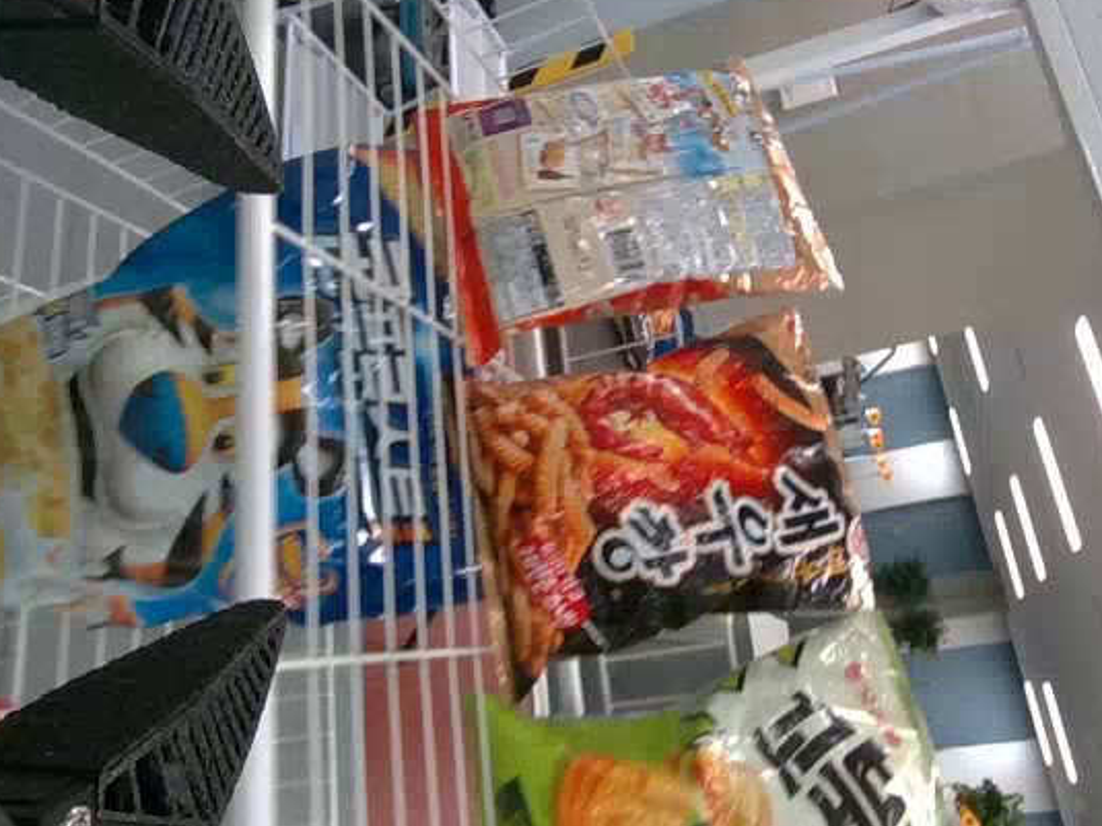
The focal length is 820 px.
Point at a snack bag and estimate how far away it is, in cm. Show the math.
Location: (796, 779)
Endpoints: (493, 784), (931, 749)
Apparent size = √((931 − 493)² + (784 − 749)²) = 439 px
Actual size ≈ 21.2 cm
Distance from the camera = focal length × actual size ÷ apparent size = 820 × 21.2 ÷ 439 = 39.6 cm
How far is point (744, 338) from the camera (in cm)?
43.9
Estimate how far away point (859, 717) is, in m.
0.395
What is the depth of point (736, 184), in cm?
46.2
